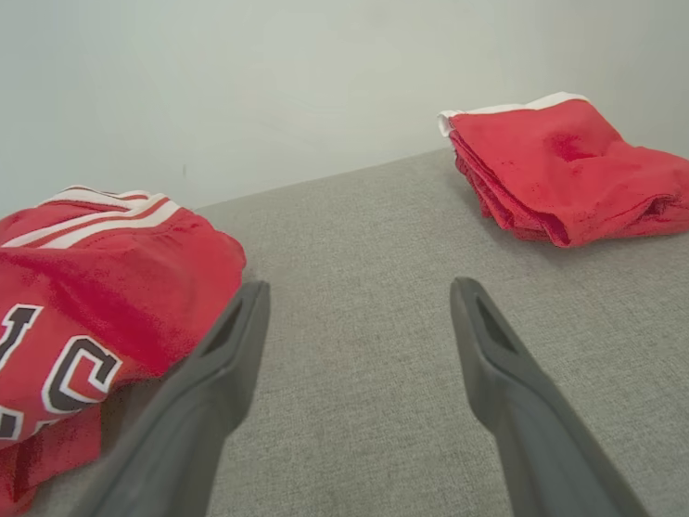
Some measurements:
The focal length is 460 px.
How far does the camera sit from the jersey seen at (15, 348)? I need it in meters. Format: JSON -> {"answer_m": 0.173}
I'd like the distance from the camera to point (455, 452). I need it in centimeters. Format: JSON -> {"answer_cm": 17.7}
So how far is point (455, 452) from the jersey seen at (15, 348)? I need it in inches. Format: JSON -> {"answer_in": 6.9}
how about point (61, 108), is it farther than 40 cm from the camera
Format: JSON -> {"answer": true}
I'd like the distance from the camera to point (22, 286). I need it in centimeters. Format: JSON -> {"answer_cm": 19.5}
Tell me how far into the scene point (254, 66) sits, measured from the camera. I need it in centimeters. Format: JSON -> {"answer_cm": 54.9}
